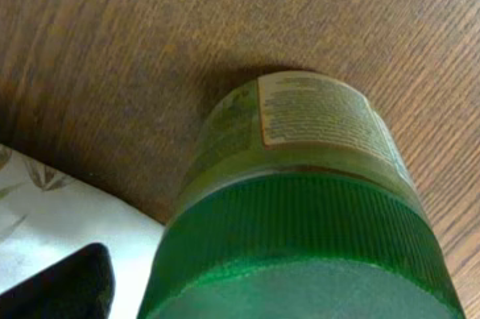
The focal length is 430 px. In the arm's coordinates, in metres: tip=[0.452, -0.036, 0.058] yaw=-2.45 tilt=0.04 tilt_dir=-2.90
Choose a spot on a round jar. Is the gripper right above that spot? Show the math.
Round jar: at (310, 120)
Where the gripper would land: (302, 268)
Offset right in the picture ~ 0.003 m
Offset up in the picture ~ 0.024 m
Picture right, in the arm's axes = (cos(yaw), sin(yaw)) = (cos(-2.45), sin(-2.45)) = (-0.770, -0.638)
Picture up, in the arm's axes = (-sin(yaw), cos(yaw)) = (0.638, -0.770)
Move = offset right * picture right + offset up * picture up = 0.003 * (-0.770, -0.638) + 0.024 * (0.638, -0.770) = (0.013, -0.020) m
Target = tip + move = (0.452, -0.036) + (0.013, -0.020) = (0.465, -0.056) m
Distance to move = sqrt(0.013**2 + (-0.020)**2) = 0.024 m
Lined up (within 0.02 m)? 0.024 >= 0.02, so no
